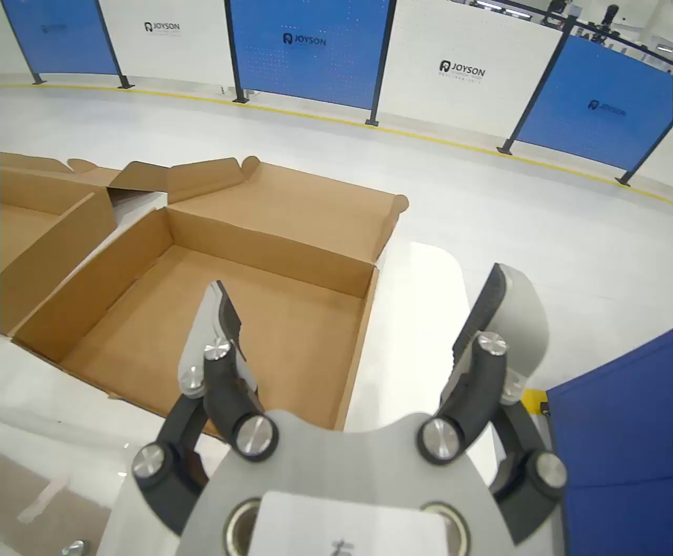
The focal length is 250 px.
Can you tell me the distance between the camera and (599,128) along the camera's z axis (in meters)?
2.275

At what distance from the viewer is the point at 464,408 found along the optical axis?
0.067 m

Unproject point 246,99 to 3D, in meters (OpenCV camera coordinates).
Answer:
(-1.121, -1.837, 2.741)

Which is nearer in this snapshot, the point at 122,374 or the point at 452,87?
the point at 122,374

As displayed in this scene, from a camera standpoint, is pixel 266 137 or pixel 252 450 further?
pixel 266 137

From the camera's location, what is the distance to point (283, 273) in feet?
1.182

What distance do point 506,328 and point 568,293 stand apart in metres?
1.799

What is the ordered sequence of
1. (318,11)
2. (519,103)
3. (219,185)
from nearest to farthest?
(219,185) < (318,11) < (519,103)

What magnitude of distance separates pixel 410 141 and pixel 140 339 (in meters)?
2.799

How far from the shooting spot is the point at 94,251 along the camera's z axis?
1.117 feet

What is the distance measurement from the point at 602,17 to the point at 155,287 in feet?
10.859

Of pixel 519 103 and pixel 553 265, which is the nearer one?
pixel 553 265

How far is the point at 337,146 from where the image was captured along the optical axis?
2.295 m

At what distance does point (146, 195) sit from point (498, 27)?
9.276 feet

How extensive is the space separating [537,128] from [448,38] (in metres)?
1.206

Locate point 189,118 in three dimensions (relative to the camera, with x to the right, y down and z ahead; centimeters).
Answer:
(-155.7, -144.3, 238.8)

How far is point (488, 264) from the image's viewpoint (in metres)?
1.493

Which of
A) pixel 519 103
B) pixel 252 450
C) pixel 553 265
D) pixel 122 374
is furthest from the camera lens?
pixel 519 103

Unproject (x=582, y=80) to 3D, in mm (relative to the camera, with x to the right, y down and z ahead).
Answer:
(2015, -1573, 2030)

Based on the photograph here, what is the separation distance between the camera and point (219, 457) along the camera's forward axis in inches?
8.64

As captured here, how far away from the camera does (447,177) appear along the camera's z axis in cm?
214.6

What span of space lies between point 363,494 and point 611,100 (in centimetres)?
344.5

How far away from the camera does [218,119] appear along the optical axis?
8.023 feet
